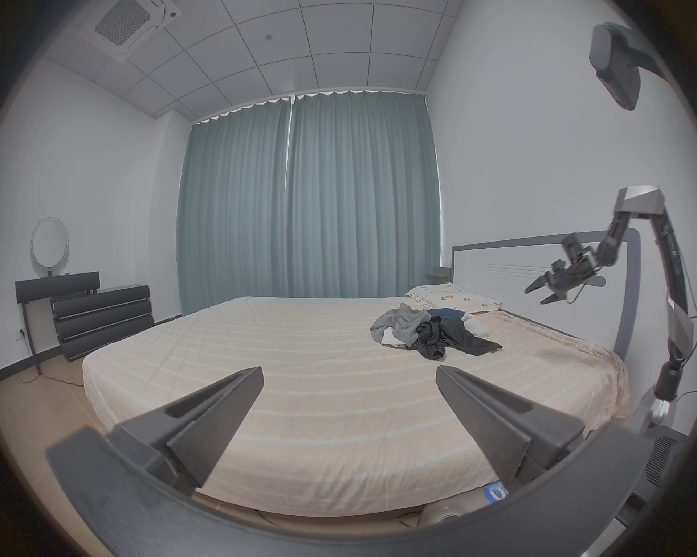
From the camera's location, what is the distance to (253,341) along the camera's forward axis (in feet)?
2.364

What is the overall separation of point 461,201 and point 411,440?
1.742 meters

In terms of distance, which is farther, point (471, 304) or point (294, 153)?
point (294, 153)

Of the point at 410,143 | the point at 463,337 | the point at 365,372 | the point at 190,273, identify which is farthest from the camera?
the point at 190,273

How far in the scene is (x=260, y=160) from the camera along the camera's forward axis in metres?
1.873

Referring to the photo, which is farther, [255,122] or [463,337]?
[255,122]

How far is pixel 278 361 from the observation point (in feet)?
1.890

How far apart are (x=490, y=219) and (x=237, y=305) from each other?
6.451ft

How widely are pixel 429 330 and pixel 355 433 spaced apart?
47.4cm

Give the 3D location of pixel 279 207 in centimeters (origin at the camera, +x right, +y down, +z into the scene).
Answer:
(-74.6, -77.0, 191.9)

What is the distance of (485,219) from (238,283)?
2.477 metres

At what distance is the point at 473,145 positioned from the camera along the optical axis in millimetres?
1111

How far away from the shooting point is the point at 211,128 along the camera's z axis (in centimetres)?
183.9

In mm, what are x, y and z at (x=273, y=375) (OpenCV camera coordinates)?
(-216, 286, 490)

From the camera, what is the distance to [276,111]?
1805 mm

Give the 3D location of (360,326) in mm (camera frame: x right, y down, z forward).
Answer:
(64, 243, 931)

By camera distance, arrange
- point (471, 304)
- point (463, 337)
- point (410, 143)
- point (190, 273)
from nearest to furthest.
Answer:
1. point (463, 337)
2. point (471, 304)
3. point (410, 143)
4. point (190, 273)

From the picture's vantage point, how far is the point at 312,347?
69.3 centimetres

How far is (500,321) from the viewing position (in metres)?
0.836

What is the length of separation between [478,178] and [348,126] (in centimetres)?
154.1

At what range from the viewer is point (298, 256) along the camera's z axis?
6.438 feet

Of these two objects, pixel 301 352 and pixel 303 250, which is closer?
pixel 301 352

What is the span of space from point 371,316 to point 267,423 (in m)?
0.854
